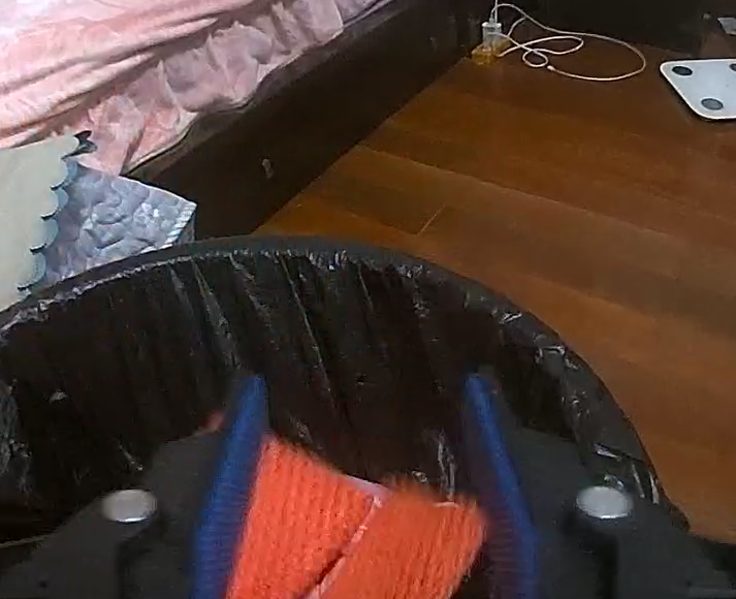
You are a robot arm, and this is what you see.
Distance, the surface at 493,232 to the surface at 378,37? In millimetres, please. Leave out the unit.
501
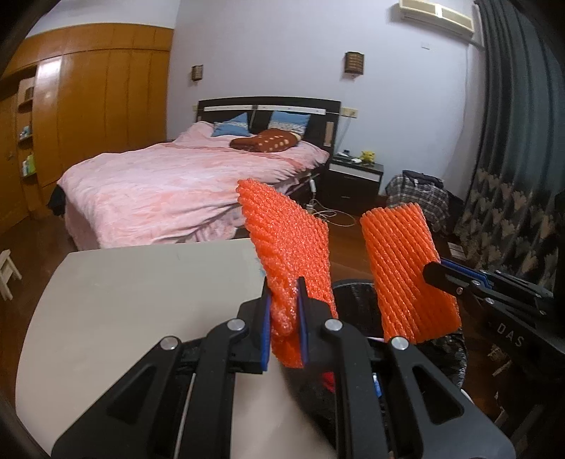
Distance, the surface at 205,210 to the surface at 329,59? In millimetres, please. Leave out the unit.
2048
